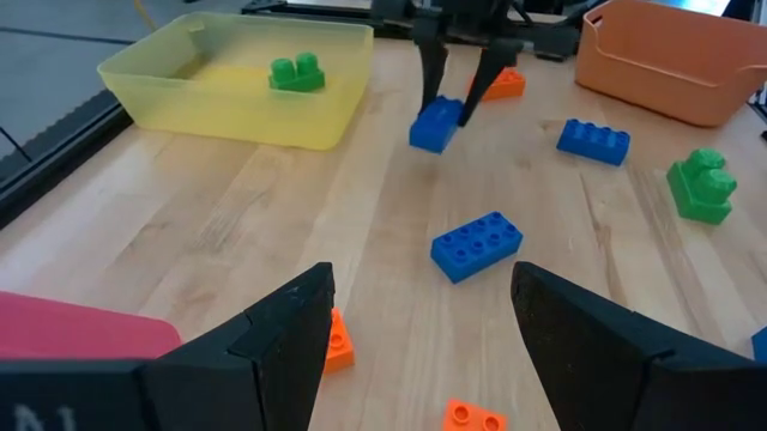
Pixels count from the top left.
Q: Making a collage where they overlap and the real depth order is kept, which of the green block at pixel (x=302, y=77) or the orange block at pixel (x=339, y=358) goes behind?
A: the green block
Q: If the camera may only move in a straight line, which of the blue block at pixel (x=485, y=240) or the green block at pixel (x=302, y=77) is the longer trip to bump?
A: the green block
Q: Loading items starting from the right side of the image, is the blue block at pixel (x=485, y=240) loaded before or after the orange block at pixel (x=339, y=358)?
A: before
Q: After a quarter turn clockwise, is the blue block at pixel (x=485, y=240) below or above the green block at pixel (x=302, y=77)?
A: below
